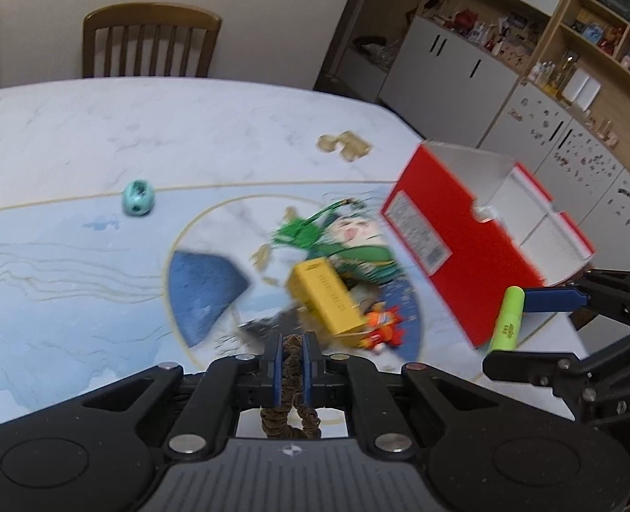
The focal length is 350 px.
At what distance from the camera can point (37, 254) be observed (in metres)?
0.232

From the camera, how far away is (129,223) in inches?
11.52

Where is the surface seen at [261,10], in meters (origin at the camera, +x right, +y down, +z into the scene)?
(-0.181, -0.899, 1.045)

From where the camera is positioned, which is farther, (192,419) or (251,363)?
(251,363)

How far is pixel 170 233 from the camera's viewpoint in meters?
0.304

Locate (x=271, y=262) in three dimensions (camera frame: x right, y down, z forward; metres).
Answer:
(-0.040, 0.006, 0.325)

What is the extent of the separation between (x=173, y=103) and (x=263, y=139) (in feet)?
0.507

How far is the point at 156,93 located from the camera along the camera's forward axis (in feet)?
1.524

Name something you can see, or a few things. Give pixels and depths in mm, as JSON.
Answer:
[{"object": "table", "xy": [36, 141], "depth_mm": 314}, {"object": "orange toy", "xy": [381, 323], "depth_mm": 305}]

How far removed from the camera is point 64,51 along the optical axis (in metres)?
0.786

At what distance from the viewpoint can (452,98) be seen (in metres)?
2.117

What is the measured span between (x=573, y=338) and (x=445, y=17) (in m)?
2.719

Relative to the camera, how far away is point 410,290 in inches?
14.55

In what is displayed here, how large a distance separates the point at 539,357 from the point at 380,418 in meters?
0.132

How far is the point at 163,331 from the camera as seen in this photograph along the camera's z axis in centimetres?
24.1

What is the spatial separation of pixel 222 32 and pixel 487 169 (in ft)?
3.464

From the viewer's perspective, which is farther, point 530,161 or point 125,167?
point 530,161

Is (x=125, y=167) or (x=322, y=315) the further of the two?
(x=125, y=167)
